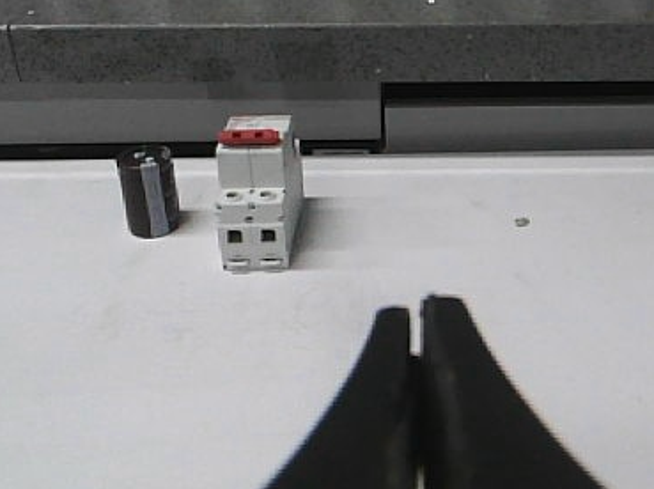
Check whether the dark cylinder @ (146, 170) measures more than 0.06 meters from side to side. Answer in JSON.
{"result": false}
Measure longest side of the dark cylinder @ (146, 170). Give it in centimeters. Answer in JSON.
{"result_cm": 5.0}
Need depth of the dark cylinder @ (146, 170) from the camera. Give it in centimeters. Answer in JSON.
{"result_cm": 47.1}
